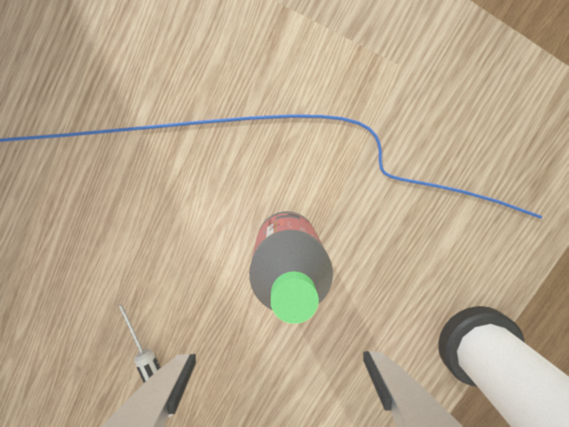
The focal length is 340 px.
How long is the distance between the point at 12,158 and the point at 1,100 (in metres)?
0.058

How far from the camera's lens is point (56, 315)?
0.377m

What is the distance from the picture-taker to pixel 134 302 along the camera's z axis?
0.377m

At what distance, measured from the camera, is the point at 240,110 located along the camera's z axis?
13.61 inches

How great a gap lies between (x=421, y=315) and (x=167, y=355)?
0.966 feet

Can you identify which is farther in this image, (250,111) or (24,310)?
(24,310)

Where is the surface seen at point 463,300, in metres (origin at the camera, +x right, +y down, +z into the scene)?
(0.204, 0.100, 0.387)

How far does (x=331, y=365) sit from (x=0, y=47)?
1.573 ft

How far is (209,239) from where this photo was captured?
367mm

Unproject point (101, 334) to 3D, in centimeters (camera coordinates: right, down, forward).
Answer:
(-20.6, 13.6, 38.2)

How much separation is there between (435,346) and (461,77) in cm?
29.8

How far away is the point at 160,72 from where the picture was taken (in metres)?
0.338

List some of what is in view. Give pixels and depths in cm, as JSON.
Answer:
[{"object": "bottle", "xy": [290, 267], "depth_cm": 23.1}]

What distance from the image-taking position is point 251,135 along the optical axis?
350mm

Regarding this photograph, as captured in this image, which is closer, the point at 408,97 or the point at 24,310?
the point at 408,97

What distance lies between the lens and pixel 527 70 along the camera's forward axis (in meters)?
0.347

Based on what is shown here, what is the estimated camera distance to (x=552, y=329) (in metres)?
1.149

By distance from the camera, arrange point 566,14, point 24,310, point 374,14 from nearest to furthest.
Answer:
point 374,14, point 24,310, point 566,14
